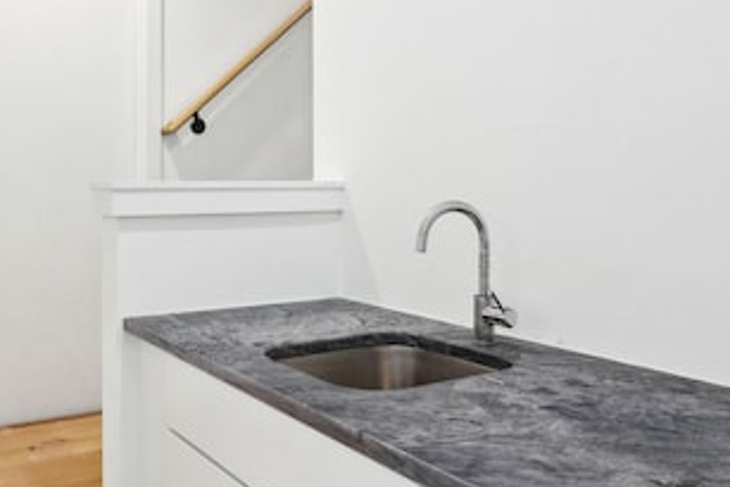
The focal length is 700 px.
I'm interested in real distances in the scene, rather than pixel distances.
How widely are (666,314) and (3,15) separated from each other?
2310mm

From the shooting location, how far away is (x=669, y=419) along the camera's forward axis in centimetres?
110

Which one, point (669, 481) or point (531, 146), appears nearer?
point (669, 481)

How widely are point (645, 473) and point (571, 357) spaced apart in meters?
0.53

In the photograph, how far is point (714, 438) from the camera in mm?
1037

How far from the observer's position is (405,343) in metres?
1.57

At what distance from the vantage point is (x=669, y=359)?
1.33m

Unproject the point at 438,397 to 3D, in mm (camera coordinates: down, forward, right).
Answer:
(231, 1138, 99)

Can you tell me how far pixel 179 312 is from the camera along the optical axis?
65.6 inches

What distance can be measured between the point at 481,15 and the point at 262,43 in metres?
1.57

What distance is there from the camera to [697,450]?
993 mm

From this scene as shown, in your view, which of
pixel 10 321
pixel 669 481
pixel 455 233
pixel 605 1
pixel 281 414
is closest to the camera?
pixel 669 481

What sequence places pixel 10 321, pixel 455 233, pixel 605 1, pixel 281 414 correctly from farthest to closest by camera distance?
pixel 10 321, pixel 455 233, pixel 605 1, pixel 281 414

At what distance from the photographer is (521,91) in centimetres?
151

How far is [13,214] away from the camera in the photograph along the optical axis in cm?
243

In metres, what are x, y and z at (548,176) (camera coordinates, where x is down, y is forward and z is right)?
(-0.14, 1.48, 0.34)

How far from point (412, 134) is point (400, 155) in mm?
64

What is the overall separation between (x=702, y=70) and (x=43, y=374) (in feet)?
7.58

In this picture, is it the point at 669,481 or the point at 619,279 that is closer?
the point at 669,481

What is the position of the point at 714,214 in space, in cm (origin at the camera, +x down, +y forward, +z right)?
(-5, 125, 53)

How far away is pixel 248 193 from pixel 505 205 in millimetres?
614

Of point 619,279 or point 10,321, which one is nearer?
point 619,279

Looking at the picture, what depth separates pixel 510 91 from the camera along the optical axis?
1.53 metres
